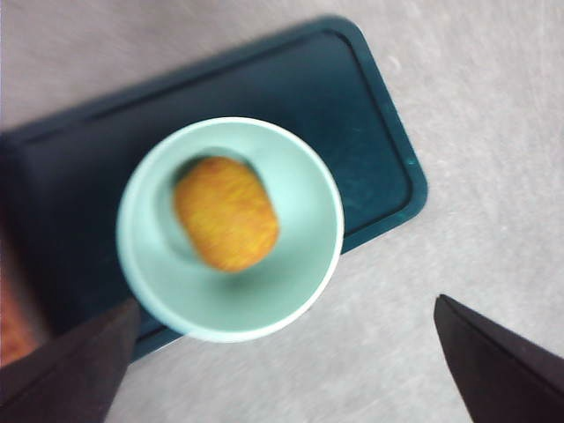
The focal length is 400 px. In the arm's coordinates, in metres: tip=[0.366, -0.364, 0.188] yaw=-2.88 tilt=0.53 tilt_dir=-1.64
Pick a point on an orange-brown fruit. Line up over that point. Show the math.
Orange-brown fruit: at (226, 226)
Where the gripper would land: (251, 287)
Offset right in the picture ≈ -0.017 m
Offset up in the picture ≈ 0.037 m
Picture right, in the arm's axes = (cos(yaw), sin(yaw)) = (cos(-2.88), sin(-2.88)) = (-0.966, -0.259)
Picture up, in the arm's axes = (-sin(yaw), cos(yaw)) = (0.259, -0.966)
Move = offset right * picture right + offset up * picture up = -0.017 * (-0.966, -0.259) + 0.037 * (0.259, -0.966) = (0.026, -0.031) m
Goal = tip + move = (0.366, -0.364) + (0.026, -0.031) = (0.392, -0.395) m
Length of the move = sqrt(0.026^2 + (-0.031)^2) = 0.040 m
Already lined up (within 0.02 m)? 0.040 >= 0.02, so no
